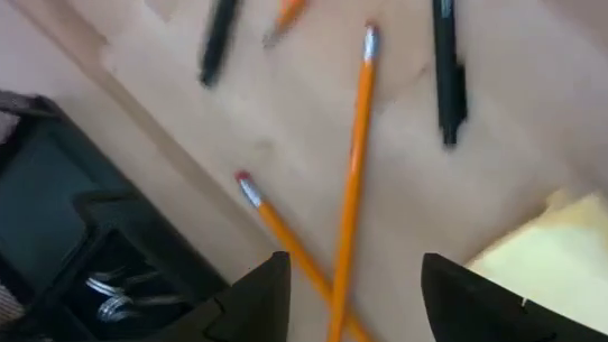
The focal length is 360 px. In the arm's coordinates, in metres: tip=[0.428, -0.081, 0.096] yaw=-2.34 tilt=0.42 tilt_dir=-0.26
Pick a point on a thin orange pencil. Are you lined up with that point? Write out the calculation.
Thin orange pencil: pixel (348, 229)
Going straight down, the gripper lands at: (380, 241)
Gap right in the image ≈ -0.018 m
Gap up in the image ≈ 0.007 m
Image right, in the arm's axes = (cos(yaw), sin(yaw)) = (cos(-2.34), sin(-2.34)) = (-0.696, -0.718)
Image up, in the arm's axes = (-sin(yaw), cos(yaw)) = (0.718, -0.696)
Move = gap right · image right + gap up · image up = -0.018 · (-0.696, -0.718) + 0.007 · (0.718, -0.696) = (0.018, 0.008) m
Goal = tip + move = (0.428, -0.081) + (0.018, 0.008) = (0.446, -0.073) m
Distance to move = √(0.018² + 0.008²) = 0.01970 m
Lined up (within 0.02 m)? 0.01970 < 0.02, so yes
